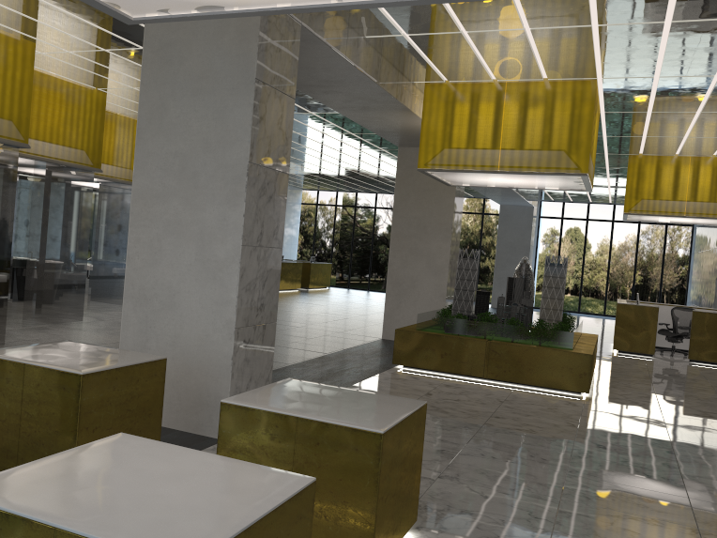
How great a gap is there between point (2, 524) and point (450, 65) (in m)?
13.3

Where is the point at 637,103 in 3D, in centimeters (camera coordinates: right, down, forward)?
(556, -342, 1838)

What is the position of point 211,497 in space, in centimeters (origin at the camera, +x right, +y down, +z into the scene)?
(-72, 112, 391)

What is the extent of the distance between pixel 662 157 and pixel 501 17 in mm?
15492

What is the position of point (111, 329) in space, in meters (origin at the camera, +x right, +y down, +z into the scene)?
(-5.89, 1.48, 18.66)

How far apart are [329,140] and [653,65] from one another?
42.7 feet

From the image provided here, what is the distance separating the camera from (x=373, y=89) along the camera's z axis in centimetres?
1509

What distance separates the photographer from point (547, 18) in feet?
40.2

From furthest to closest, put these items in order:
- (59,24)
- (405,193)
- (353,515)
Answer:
(405,193) > (59,24) > (353,515)

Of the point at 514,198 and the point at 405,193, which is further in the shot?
the point at 514,198

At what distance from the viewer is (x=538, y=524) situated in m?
8.21

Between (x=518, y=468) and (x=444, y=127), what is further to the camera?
(x=444, y=127)

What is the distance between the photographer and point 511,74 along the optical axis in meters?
16.0

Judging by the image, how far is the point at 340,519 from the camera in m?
6.02

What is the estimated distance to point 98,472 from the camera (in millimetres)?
3999

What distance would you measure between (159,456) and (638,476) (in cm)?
777

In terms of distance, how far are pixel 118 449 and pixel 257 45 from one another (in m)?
6.25

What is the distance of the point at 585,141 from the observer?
1623 centimetres

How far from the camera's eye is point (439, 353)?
17268 millimetres

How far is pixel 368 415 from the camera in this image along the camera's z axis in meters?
6.44

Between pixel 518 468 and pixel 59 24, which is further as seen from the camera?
pixel 59 24

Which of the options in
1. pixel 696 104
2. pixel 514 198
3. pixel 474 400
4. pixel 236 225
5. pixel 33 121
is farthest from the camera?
pixel 514 198

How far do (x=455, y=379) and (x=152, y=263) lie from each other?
867 cm
